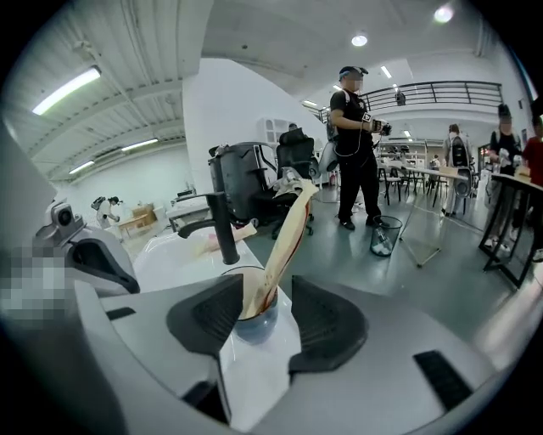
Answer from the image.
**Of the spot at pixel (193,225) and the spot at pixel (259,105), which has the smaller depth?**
the spot at pixel (193,225)

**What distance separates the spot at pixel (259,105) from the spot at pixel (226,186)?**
about 219.9 centimeters

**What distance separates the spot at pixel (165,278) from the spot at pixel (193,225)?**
about 18.9 centimeters

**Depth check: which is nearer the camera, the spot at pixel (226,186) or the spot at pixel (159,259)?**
the spot at pixel (159,259)

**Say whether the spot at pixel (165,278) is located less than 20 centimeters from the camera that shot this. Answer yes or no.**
no

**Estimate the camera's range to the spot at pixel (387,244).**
about 80.5 centimeters

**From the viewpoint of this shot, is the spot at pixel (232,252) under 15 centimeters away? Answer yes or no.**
no

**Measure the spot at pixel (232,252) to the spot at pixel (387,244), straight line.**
about 114.3 centimeters

